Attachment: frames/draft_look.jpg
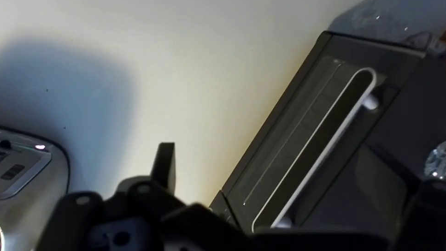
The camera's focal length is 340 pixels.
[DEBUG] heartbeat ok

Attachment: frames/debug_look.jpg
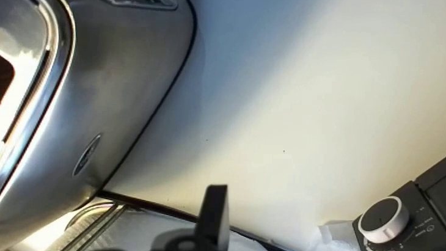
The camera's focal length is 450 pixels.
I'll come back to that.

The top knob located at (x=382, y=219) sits 344 millimetres from the camera.
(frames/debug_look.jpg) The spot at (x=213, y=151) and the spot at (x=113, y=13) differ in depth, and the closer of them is the spot at (x=113, y=13).
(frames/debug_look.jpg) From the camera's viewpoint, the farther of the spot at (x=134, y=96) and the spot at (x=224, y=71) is the spot at (x=224, y=71).
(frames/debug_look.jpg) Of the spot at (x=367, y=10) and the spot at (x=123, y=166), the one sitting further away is the spot at (x=123, y=166).
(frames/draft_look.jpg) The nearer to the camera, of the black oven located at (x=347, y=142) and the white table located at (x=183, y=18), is the black oven.
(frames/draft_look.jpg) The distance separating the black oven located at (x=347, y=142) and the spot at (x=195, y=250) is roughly 296 millimetres.
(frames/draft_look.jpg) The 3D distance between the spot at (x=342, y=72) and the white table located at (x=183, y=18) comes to 219 millimetres.
